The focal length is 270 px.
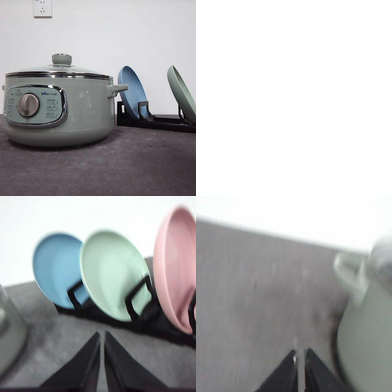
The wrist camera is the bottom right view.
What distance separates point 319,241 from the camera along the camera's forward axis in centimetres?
76.0

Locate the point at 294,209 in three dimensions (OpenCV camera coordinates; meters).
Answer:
(0.002, -0.221, 0.715)

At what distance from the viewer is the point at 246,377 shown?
12.22 inches

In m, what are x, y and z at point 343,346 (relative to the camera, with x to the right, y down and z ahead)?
(0.059, 0.062, 0.323)

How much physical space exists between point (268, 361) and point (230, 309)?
11.7 cm

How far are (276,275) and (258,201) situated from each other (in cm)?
26.3

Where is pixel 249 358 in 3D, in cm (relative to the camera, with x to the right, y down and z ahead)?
(-5.3, 7.8, 33.5)

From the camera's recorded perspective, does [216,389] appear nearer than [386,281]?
No

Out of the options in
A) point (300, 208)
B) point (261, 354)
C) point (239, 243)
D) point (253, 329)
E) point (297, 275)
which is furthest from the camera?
point (300, 208)

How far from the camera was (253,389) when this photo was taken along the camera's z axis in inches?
11.73

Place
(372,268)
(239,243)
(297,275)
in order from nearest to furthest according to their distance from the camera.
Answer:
(372,268)
(297,275)
(239,243)

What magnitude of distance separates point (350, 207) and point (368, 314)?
0.508m

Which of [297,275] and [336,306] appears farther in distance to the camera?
[297,275]

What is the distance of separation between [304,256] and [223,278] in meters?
0.233

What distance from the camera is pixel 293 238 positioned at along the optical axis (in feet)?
2.469

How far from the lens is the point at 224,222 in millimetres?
728

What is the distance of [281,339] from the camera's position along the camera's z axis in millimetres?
378

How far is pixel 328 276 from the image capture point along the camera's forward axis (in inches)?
23.17

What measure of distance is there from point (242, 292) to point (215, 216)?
0.345 m

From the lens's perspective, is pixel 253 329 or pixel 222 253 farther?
pixel 222 253

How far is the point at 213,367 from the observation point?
0.313 meters

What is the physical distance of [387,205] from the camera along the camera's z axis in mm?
715

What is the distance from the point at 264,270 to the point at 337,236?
297mm
